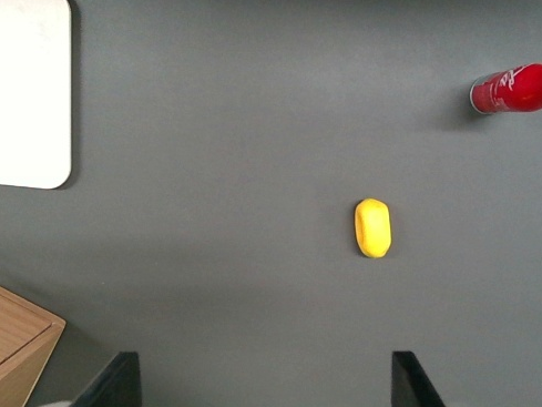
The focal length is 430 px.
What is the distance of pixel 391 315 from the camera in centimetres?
62.2

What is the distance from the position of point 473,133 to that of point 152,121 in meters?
0.438

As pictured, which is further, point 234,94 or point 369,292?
point 369,292

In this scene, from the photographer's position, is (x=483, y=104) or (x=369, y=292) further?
(x=369, y=292)

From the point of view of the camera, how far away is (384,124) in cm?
57.6

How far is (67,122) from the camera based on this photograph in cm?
59.1

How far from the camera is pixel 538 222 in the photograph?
23.23 inches

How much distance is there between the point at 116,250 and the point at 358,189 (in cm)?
35.6

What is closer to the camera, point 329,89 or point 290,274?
point 329,89

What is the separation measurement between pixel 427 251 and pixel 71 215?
20.09 inches

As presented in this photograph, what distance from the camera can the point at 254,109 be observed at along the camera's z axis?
1.902ft

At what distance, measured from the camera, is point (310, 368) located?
641 millimetres

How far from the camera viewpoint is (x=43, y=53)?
57.7cm

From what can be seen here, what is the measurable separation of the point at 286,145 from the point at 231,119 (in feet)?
0.272

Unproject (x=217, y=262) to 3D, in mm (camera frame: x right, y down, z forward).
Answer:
(-76, 85, 618)

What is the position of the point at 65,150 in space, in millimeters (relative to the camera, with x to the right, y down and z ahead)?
(-282, -73, 597)

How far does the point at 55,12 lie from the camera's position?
1.862ft

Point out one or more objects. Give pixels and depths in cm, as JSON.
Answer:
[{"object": "coke bottle", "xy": [527, 89], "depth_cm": 44.0}]
